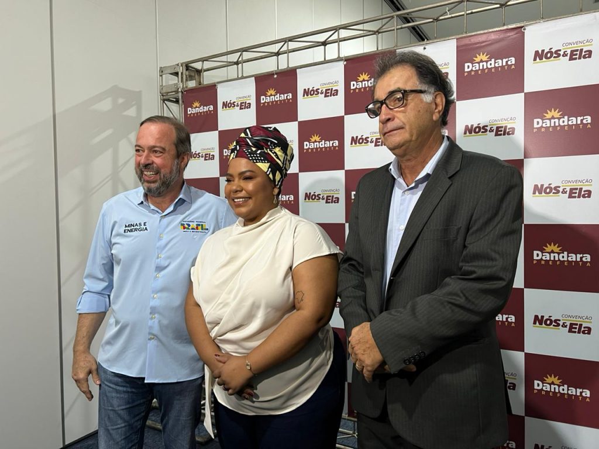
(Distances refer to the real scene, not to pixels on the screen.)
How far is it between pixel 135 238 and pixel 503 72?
1859 millimetres

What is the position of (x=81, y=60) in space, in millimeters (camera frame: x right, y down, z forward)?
(-1334, -1002, 2621)

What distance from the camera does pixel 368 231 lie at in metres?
1.26

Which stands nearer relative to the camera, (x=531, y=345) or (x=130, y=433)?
(x=130, y=433)

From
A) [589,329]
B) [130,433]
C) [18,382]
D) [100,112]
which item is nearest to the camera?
[130,433]

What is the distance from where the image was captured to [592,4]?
5.40 meters

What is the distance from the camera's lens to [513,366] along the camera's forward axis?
2.13 meters

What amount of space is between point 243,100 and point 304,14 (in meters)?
2.23

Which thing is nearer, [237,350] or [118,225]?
[237,350]

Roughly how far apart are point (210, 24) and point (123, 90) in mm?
1052

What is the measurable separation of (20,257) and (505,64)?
2682 mm

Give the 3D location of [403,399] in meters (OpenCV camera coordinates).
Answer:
(0.28, 0.46, 1.13)

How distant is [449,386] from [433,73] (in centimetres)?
84

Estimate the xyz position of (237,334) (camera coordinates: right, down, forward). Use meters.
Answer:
(-0.18, 0.33, 1.27)

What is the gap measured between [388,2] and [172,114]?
4.35 m

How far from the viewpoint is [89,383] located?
2711 mm

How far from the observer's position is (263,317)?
4.12ft

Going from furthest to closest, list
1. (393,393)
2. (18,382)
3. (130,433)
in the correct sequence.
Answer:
1. (18,382)
2. (130,433)
3. (393,393)

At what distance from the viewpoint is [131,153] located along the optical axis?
119 inches

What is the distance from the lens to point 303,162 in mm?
2680

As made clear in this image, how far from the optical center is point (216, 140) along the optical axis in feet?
9.88

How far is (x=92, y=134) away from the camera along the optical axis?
2713 mm

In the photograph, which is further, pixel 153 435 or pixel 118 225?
pixel 153 435
